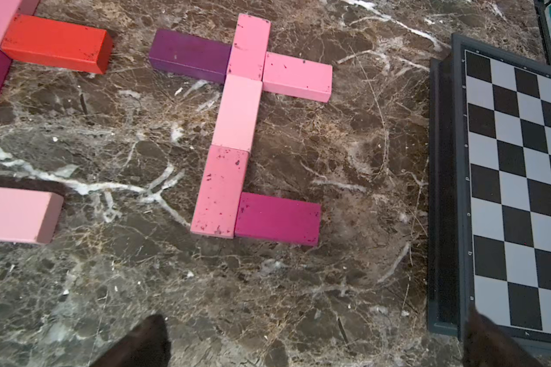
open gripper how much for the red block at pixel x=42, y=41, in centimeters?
My estimate is 3.2 centimeters.

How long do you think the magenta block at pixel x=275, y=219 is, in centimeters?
Probably 6.0 centimeters.

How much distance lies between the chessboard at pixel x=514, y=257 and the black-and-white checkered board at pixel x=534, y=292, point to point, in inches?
1.0 inches

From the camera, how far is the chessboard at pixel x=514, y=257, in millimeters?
Its depth is about 226 millimeters.

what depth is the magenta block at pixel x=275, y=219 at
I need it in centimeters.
Maybe 21.4 centimeters.

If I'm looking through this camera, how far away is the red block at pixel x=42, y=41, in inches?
Around 8.4 inches.

